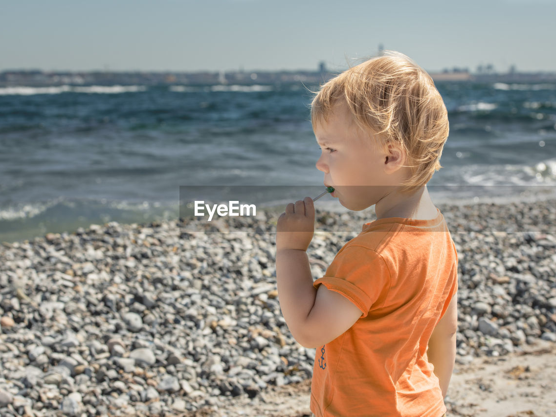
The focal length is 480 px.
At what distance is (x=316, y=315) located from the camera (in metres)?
1.20

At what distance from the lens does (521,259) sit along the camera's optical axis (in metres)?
4.58

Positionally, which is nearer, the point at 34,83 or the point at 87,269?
the point at 87,269

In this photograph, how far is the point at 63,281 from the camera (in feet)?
12.8

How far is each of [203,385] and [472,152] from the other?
40.8ft

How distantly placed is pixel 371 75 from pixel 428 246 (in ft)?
1.54

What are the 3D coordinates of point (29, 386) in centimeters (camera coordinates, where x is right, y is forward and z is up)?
(-144, 277, -103)

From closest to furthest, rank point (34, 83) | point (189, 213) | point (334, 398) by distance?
point (334, 398), point (189, 213), point (34, 83)

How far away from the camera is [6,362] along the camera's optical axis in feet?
9.77

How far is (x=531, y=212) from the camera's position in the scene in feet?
22.9

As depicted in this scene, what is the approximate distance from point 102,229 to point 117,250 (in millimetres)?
818

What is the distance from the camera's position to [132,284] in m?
3.90

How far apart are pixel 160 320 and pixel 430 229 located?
8.66ft

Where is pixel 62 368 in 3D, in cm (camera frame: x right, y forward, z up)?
(-132, 292, -98)

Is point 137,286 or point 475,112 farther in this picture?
point 475,112

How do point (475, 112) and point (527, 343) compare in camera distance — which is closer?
point (527, 343)

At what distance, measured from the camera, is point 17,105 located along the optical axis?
2746cm

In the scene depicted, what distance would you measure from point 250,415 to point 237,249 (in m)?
2.21

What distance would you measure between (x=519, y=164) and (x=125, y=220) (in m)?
9.65

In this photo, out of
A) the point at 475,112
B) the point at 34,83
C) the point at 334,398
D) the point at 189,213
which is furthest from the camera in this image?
the point at 34,83

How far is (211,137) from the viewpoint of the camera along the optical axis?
1576 cm

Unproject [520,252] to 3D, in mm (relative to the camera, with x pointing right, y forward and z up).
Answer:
(2388, 4754, -438)

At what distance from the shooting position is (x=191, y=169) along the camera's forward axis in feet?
35.0
